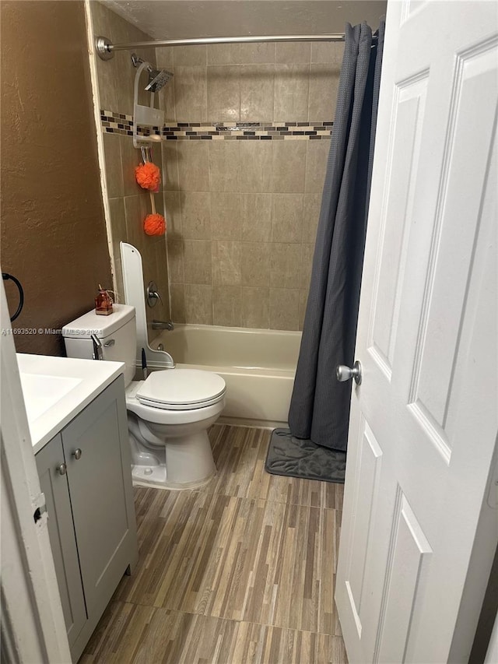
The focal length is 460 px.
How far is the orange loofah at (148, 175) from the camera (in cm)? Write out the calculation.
Opposite edges: (148, 162), (148, 192)
Actual size ~ 16.3 cm
Size in pixels = 192 - 162 = 30 px
Depth = focal length * actual size / size in pixels = 460 * 16.3 / 30 = 249.9 cm
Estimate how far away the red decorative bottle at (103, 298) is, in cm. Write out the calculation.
Opposite edges: (100, 284), (100, 315)
Actual size ~ 13.6 cm
Size in pixels = 315 - 284 = 31 px
Depth = focal length * actual size / size in pixels = 460 * 13.6 / 31 = 201.8 cm
